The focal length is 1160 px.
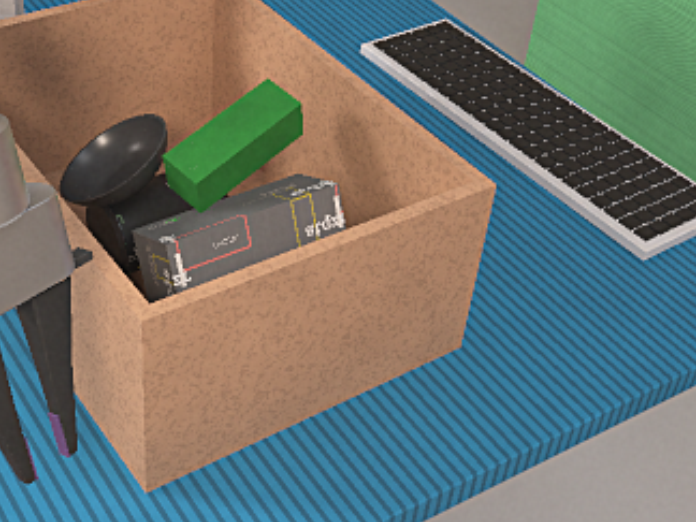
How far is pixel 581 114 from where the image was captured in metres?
1.26

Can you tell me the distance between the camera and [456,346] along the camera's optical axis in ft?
3.22

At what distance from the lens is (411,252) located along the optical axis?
86.1 centimetres

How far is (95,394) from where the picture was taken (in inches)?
33.79

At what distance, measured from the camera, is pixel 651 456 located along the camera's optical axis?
5.918 feet

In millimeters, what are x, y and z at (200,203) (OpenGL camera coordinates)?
(-117, 46, -920)

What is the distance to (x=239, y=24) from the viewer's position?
3.576 feet

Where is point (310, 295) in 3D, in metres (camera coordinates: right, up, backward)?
(-0.027, -0.024, -0.817)

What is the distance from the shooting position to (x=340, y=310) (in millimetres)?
850

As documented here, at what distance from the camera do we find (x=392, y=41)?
4.406 feet

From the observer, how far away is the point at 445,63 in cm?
131.6

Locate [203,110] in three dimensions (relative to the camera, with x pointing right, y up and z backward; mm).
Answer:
(-149, 155, -1187)
